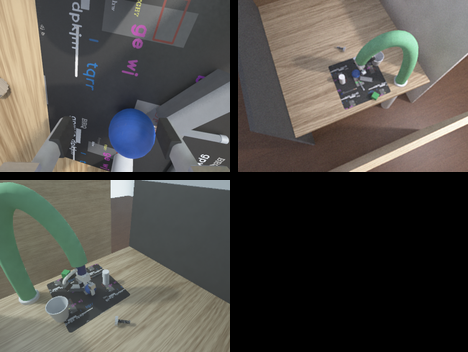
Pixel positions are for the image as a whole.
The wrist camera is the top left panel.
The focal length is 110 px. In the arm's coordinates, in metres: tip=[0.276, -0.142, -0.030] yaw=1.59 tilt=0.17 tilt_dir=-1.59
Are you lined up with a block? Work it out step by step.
Block: at (198, 103)
Where the gripper would land: (122, 98)
Gap right in the image ≈ 0.079 m
Gap up in the image ≈ 0.018 m, after correcting for the viewing angle (in raw pixels, the point is below the landing spot)
Image right, in the arm's axes = (cos(yaw), sin(yaw)) = (cos(1.59), sin(1.59)) = (-0.019, 1.000)
Image up, in the arm's axes = (-sin(yaw), cos(yaw)) = (-1.000, -0.019)
Move = gap right · image right + gap up · image up = 0.079 · (-0.019, 1.000) + 0.018 · (-1.000, -0.019) = (-0.020, 0.079) m
New position = tip + move = (0.276, -0.142) + (-0.020, 0.079) = (0.256, -0.063) m
Distance to move = √((-0.020)² + 0.079²) = 0.081 m
Lined up (within 0.02 m)? 0.081 ≥ 0.02, so no
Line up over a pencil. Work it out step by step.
Pencil: at (206, 136)
Where the gripper would land: (122, 98)
Gap right in the image ≈ 0.113 m
Gap up in the image ≈ -0.039 m
Image right, in the arm's axes = (cos(yaw), sin(yaw)) = (cos(1.59), sin(1.59)) = (-0.019, 1.000)
Image up, in the arm's axes = (-sin(yaw), cos(yaw)) = (-1.000, -0.019)
Move = gap right · image right + gap up · image up = 0.113 · (-0.019, 1.000) + (-0.039) · (-1.000, -0.019) = (0.037, 0.114) m
New position = tip + move = (0.276, -0.142) + (0.037, 0.114) = (0.313, -0.028) m
Distance to move = √(0.037² + 0.114²) = 0.120 m
Lined up before moving (within 0.02 m)? 0.120 ≥ 0.02, so no
